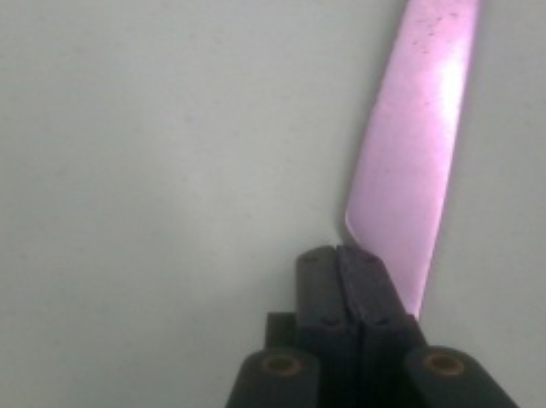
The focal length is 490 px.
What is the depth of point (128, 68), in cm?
11.4
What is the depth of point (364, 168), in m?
0.115
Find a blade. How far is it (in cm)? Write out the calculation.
Position in the image: (415, 152)
Endpoints: (367, 132), (454, 151)
Span in the image = √((454 − 367)² + (151 − 132)²) = 89 px
True span ≈ 2.1 cm
Depth = focal length × true span / span in the image = 490 × 2.1 / 89 = 11.6 cm
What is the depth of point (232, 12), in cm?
11.5
